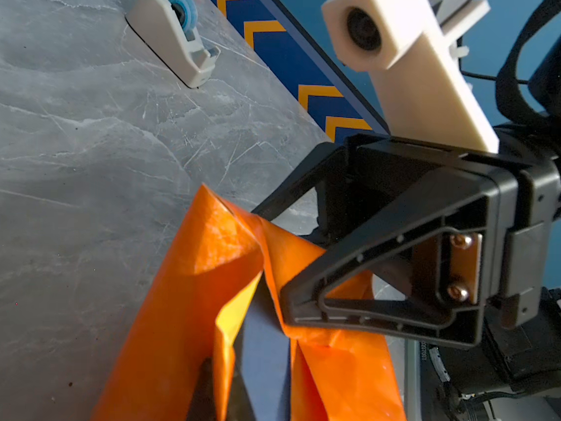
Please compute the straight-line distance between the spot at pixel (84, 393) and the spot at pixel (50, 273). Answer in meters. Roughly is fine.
0.07 meters.
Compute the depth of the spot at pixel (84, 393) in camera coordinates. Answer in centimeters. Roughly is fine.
17 centimeters.
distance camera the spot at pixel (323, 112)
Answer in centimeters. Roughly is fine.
69 centimeters.
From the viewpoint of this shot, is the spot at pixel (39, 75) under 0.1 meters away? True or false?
False.
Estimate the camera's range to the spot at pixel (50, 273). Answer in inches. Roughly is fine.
7 inches.
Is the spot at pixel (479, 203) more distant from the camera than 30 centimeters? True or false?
False.
